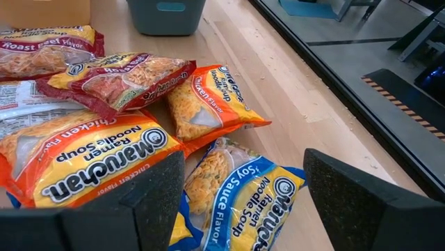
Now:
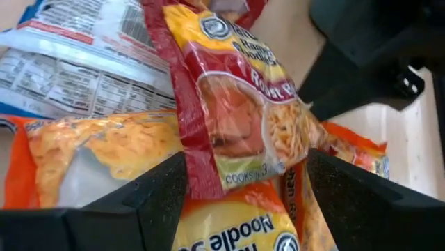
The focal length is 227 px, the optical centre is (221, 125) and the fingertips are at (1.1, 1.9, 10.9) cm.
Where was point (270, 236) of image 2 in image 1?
[138, 132]
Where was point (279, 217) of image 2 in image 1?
[146, 124]
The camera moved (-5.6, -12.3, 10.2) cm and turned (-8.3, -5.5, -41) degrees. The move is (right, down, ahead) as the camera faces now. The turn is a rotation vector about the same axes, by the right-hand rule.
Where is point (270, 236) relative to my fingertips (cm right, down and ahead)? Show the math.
Same point in image 1: (138, 132)
Lens distortion: small
Without the rotation = (138, 132) rotated by (8.3, 5.5, 41) degrees = (185, 53)
Disparity in y = 53 - 236 = -183 px
Pixels from centre = 53 - 125 = -72 px
Depth = (focal length * move down - pixels from centre * move ahead) / disparity = (227 * (-12.3) - (-72) * 10.2) / (-183) = (-2792.1 - (-734.4)) / (-183) = -2057.7 / (-183) = 11.2 cm
Right of the camera = (x - centre x) * depth / focal length = (270 - 221) * 11.2 / 227 = 2.4 cm
Down from the camera = (y - centre y) * depth / focal length = (236 - 125) * 11.2 / 227 = 5.5 cm
From the fingertips = (right, down, depth) - fingertips = (2.4, 5.5, 11.2) - (1.1, 1.9, 10.9) = (1.3, 3.6, 0.3) cm
Between the fingers? no
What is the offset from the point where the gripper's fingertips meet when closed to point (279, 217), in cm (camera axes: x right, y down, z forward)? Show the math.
Same point in image 1: (146, 124)
Lens distortion: small
Without the rotation = (146, 124) rotated by (8.3, 5.5, 41) degrees = (196, 52)
Disparity in y = 52 - 217 = -165 px
Pixels from centre = 52 - 125 = -73 px
Depth = (focal length * move down - pixels from centre * move ahead) / disparity = (227 * (-12.3) - (-73) * 10.2) / (-165) = (-2792.1 - (-744.6)) / (-165) = -2047.5 / (-165) = 12.4 cm
Right of the camera = (x - centre x) * depth / focal length = (279 - 221) * 12.4 / 227 = 3.2 cm
Down from the camera = (y - centre y) * depth / focal length = (217 - 125) * 12.4 / 227 = 5.0 cm
From the fingertips = (right, down, depth) - fingertips = (3.2, 5.0, 12.4) - (1.1, 1.9, 10.9) = (2.1, 3.1, 1.5) cm
Between the fingers? no
